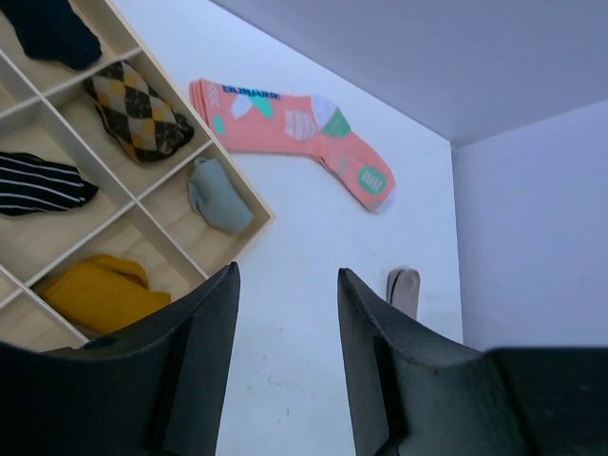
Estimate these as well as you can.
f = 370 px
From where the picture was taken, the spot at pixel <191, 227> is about 41.6 cm away.
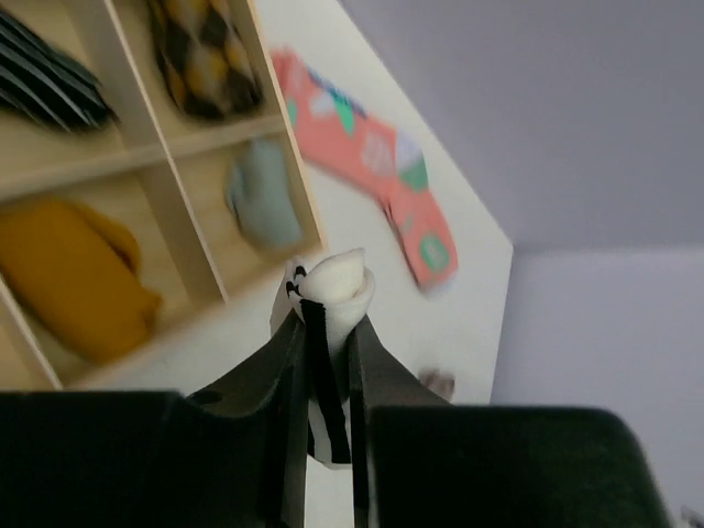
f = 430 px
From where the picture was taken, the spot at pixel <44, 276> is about 21.9 cm away.
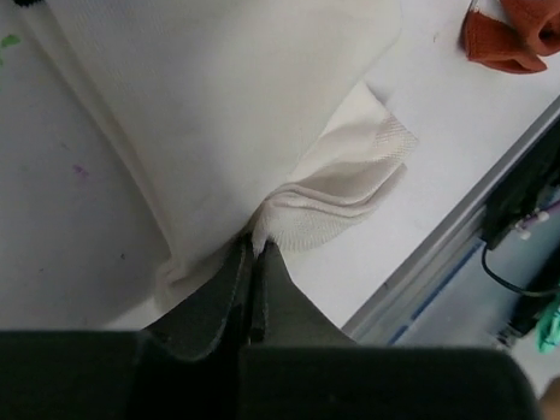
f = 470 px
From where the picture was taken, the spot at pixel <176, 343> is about 7.2 cm away.
